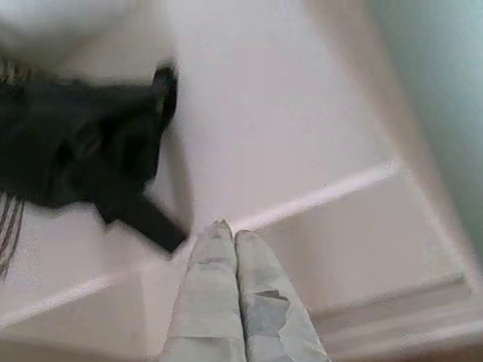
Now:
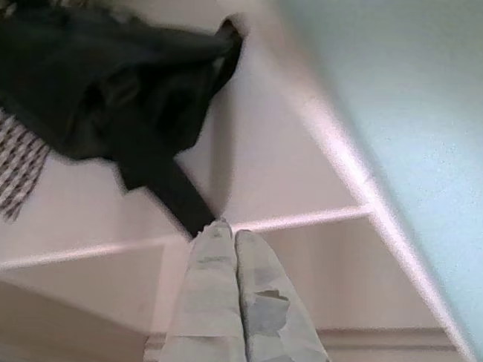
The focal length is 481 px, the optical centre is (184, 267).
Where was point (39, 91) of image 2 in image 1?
[13, 159]
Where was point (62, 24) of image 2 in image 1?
[18, 99]
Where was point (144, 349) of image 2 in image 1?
out of view
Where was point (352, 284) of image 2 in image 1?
[318, 272]
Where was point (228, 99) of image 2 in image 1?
[173, 131]
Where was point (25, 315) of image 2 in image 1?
out of view
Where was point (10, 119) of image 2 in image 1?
out of view
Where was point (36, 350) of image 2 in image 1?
out of view
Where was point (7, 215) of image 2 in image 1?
out of view
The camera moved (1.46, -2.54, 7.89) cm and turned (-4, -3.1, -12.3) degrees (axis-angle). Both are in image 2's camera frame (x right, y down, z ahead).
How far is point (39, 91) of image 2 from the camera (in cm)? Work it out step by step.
Match in image 1: (13, 159)
Lens distortion: small
Without the rotation = (13, 159) rotated by (4, 3.1, 12.3) degrees = (69, 94)
Disparity in x = 69 - 39 = 30 px
Pixels from centre = 69 - 184 = -115 px
Depth = (focal length · move right - pixels from centre · move ahead) / disparity = (481 · 1.46 - (-115) · 7.89) / 30 = (702.26 - (-907.35)) / 30 = 1609.61 / 30 = 53.7 cm
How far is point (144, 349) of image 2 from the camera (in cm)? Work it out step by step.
Match in image 1: out of view, so can't triangulate
Depth ≈ 110.6 cm
